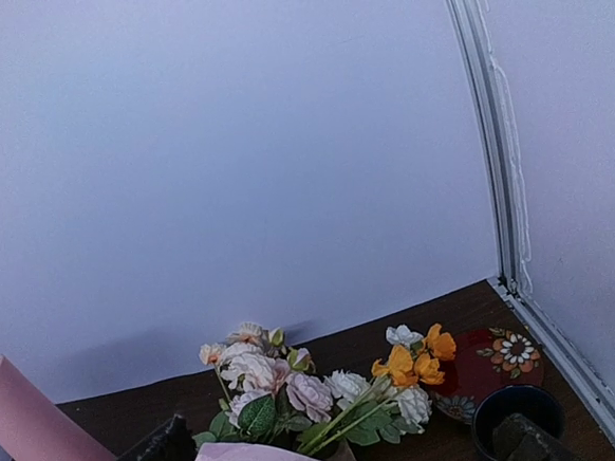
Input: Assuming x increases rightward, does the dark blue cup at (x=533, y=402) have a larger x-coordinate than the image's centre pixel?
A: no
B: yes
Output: B
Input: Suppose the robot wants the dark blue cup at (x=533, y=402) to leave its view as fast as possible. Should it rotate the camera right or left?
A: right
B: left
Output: B
